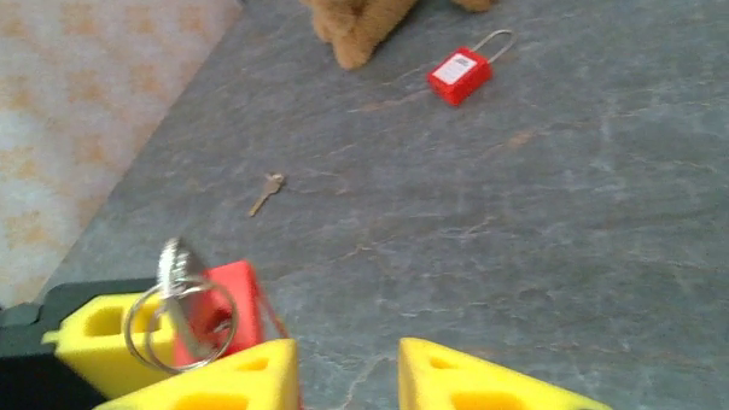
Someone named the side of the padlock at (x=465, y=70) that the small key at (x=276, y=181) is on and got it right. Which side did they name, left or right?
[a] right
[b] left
[b] left
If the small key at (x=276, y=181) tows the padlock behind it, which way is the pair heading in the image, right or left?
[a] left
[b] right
[a] left
